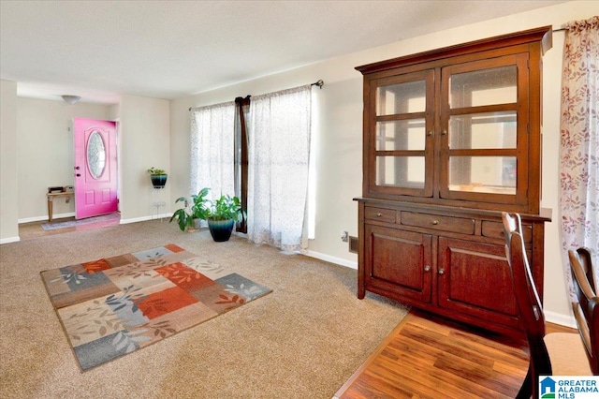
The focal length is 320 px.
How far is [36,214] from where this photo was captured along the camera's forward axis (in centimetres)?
642

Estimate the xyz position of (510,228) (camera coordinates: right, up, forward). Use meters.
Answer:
(0.75, -0.10, 1.13)

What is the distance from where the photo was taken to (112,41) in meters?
3.21

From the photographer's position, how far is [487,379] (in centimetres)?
182

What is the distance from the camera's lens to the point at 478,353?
81.6 inches

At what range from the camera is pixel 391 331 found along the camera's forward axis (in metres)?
2.34

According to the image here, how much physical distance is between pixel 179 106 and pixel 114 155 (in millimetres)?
2018

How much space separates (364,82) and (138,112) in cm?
504

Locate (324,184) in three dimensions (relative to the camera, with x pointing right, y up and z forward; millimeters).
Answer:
(305, 190, 3924)

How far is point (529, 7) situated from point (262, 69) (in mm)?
2885

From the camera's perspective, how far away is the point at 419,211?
243 cm

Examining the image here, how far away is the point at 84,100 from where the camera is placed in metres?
6.56

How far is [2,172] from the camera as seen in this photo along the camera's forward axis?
15.5 ft

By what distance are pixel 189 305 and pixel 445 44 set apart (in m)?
3.28

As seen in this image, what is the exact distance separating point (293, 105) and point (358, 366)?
313cm

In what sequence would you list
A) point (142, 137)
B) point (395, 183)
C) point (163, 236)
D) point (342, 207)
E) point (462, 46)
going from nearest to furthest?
point (462, 46)
point (395, 183)
point (342, 207)
point (163, 236)
point (142, 137)

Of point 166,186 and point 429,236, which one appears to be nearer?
point 429,236

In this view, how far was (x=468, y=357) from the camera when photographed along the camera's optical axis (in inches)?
80.0

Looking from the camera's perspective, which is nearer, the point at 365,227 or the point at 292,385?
the point at 292,385

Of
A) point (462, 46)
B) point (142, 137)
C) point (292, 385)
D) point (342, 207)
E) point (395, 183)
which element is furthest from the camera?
point (142, 137)

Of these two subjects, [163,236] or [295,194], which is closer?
[295,194]

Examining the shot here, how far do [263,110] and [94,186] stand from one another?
4519mm

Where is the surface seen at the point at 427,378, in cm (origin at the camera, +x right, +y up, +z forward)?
(74, -103, 183)
